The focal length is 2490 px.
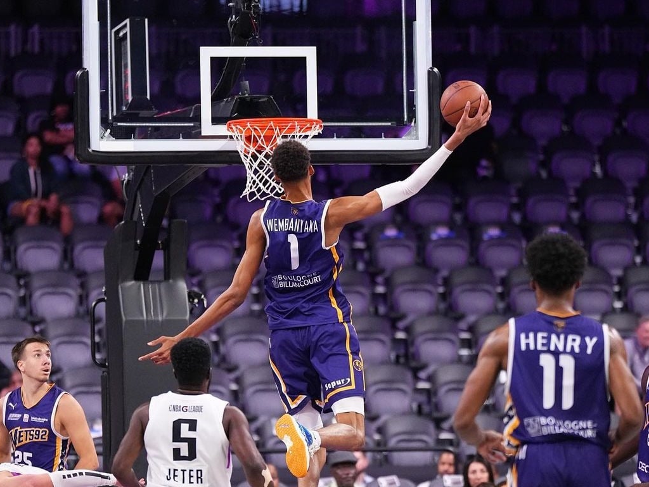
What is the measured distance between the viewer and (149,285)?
14927mm

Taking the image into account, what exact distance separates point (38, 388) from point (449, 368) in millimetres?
8380

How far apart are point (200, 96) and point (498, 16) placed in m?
17.5

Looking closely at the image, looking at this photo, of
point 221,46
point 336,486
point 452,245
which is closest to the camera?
point 221,46

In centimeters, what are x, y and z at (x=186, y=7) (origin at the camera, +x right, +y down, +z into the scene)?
(-82, -139, 1469)

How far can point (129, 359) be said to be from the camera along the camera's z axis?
1449cm

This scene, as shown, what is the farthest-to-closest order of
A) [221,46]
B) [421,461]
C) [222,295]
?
[421,461] > [221,46] > [222,295]

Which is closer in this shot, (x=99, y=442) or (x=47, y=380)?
(x=47, y=380)

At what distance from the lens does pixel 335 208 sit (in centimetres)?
1209

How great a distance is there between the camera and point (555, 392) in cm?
893

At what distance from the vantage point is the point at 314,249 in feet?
39.9

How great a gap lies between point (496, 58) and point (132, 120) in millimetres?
16345

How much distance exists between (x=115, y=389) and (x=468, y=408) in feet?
19.6

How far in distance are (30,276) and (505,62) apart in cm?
859

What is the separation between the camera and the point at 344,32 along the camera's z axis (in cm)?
1516

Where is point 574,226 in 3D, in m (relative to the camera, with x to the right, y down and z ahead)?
(2.56, -0.18, 25.52)

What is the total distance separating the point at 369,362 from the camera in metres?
22.2

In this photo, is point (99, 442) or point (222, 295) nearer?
point (222, 295)

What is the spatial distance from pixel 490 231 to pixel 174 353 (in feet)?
46.6

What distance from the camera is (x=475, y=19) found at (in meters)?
31.1

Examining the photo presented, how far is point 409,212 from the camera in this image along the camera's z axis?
25971mm

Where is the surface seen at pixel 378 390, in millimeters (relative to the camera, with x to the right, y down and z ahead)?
(462, 1252, 21267)
